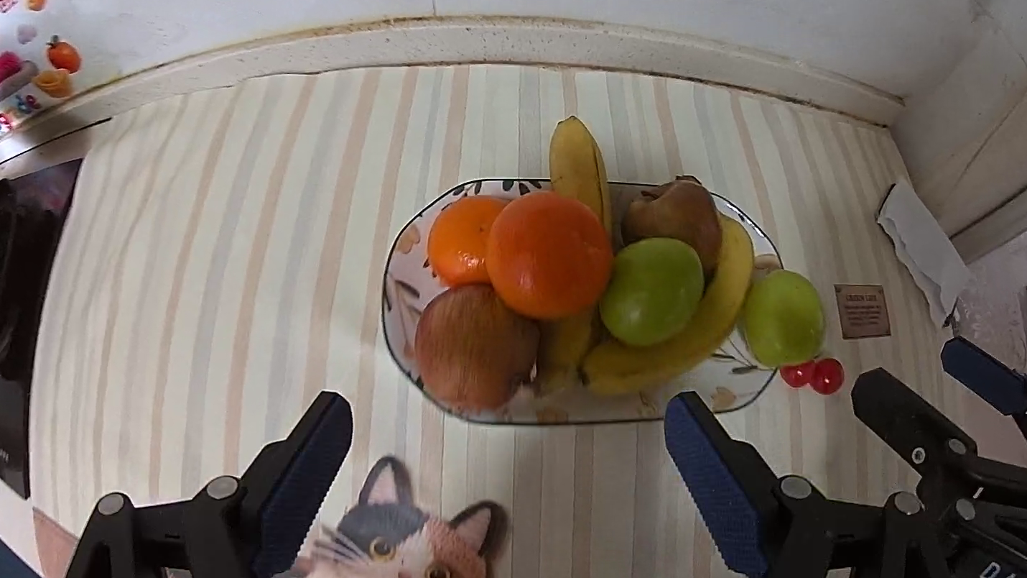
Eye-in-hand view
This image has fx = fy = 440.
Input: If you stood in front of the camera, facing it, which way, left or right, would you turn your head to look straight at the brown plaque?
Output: left
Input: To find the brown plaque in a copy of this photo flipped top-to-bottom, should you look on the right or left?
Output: right
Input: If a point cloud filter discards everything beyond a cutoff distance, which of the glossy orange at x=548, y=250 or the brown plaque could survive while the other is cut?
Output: the glossy orange
